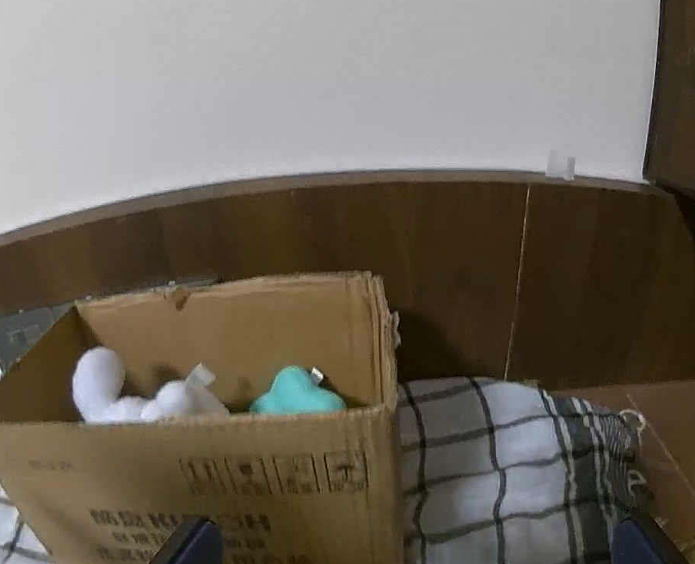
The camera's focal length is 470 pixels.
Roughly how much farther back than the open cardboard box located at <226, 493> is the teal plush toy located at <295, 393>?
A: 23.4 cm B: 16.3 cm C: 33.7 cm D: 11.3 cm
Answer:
D: 11.3 cm
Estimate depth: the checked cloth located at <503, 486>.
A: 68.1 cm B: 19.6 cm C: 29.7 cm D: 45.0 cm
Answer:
C: 29.7 cm
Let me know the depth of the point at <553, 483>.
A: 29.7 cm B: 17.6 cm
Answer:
A: 29.7 cm
